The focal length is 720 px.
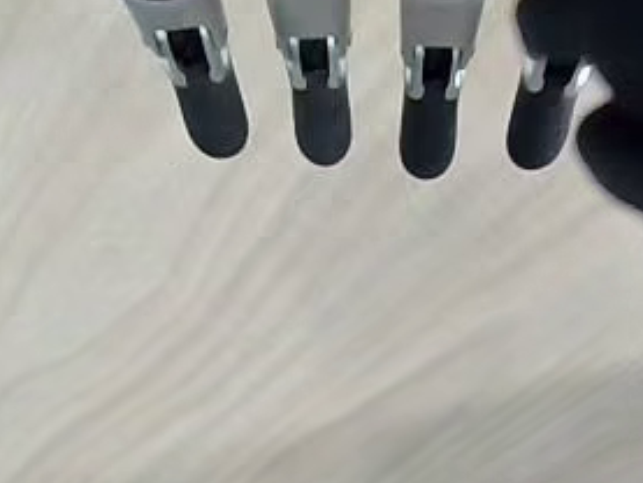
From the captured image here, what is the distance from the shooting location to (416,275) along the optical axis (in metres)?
0.241

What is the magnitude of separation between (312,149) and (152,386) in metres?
0.136

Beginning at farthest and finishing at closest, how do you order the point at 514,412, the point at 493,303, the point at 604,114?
the point at 514,412 > the point at 493,303 > the point at 604,114

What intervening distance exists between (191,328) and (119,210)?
0.050 metres

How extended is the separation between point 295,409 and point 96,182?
0.112 m

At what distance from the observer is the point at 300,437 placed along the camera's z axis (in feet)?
0.929

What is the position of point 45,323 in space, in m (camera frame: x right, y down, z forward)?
(-0.096, 0.029, 0.256)

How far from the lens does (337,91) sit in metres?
0.163

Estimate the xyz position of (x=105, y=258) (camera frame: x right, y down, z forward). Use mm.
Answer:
(-71, 6, 242)

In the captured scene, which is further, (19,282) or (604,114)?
(19,282)

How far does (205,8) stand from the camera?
0.122 meters

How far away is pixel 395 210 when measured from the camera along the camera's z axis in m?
0.228

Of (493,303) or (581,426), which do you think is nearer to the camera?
(493,303)

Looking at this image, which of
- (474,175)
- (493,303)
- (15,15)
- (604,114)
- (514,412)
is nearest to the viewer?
(604,114)

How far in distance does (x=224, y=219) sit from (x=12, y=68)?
7.1 cm

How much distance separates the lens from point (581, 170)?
0.219m

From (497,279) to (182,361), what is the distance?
11.6cm

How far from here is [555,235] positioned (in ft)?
0.758

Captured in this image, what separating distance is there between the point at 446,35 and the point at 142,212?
4.91 inches

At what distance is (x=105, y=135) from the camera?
0.218 m

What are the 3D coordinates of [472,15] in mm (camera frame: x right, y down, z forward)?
(28, -41, 137)

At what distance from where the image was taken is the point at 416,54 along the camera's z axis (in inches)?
5.75

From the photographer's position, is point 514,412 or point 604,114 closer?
point 604,114
